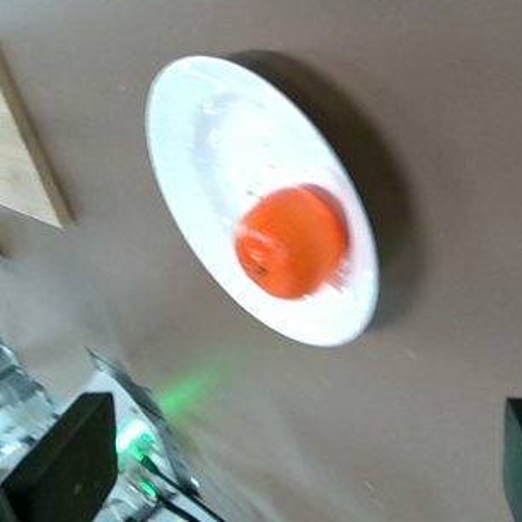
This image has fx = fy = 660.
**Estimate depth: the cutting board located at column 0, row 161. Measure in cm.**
Approximately 84.4cm.

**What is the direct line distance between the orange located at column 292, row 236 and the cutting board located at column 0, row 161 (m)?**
Somewhere around 0.602m.

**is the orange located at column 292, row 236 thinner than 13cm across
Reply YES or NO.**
YES

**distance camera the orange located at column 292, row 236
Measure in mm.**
About 415mm.

